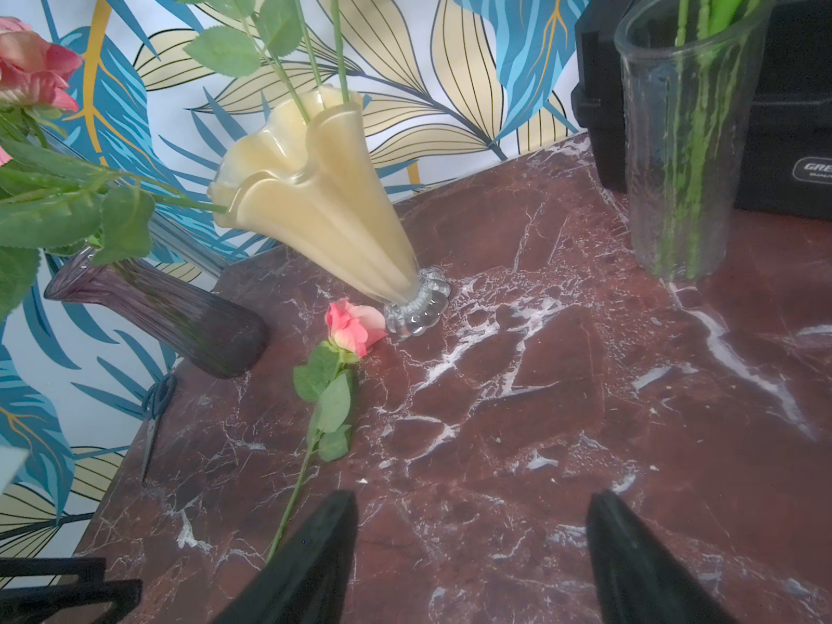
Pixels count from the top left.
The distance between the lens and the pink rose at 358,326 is 0.409 m.
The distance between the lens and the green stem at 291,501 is 0.375 m.
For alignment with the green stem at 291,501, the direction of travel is left.
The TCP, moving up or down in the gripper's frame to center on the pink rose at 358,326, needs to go 0.113 m down.
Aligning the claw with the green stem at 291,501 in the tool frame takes 0.191 m left and 0.253 m down.
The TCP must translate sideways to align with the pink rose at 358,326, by 0.132 m left.
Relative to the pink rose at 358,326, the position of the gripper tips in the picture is lower.
